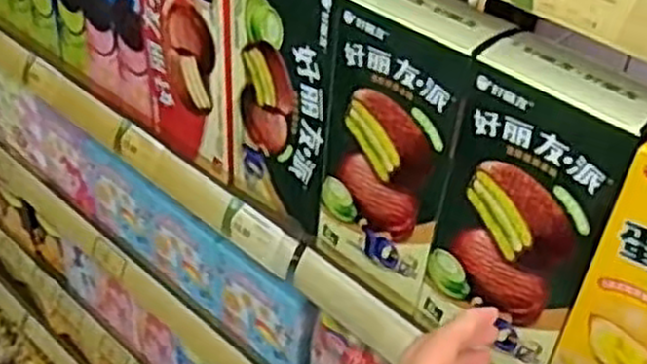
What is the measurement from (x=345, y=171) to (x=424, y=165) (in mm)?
84

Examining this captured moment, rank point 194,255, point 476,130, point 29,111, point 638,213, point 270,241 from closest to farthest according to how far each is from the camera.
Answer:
point 638,213 → point 476,130 → point 270,241 → point 194,255 → point 29,111

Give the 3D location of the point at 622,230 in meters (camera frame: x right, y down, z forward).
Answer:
(0.172, 0.028, 0.445)

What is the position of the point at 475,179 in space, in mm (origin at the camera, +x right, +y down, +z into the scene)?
(101, -1, 517)

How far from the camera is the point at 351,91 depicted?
572 millimetres

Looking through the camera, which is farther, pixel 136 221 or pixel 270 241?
pixel 136 221

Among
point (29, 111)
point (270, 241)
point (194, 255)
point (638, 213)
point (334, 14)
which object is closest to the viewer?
point (638, 213)

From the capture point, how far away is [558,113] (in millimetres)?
454

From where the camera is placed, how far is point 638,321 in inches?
17.96

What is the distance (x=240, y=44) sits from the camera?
0.646 metres

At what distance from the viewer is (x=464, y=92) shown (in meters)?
0.499

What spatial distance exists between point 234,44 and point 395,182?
18.6cm

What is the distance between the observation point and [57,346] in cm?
145.2

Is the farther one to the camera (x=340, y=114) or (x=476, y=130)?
(x=340, y=114)

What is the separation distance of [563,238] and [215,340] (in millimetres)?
578

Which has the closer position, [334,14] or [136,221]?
[334,14]

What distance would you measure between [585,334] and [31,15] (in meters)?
0.699

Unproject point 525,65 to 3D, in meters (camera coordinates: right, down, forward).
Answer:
(0.123, -0.070, 0.473)

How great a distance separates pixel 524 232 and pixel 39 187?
2.859ft

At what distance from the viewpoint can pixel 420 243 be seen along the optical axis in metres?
0.586

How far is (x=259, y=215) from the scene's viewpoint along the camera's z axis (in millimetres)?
723

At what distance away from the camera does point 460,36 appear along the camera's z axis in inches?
19.47

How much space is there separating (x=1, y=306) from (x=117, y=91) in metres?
0.992
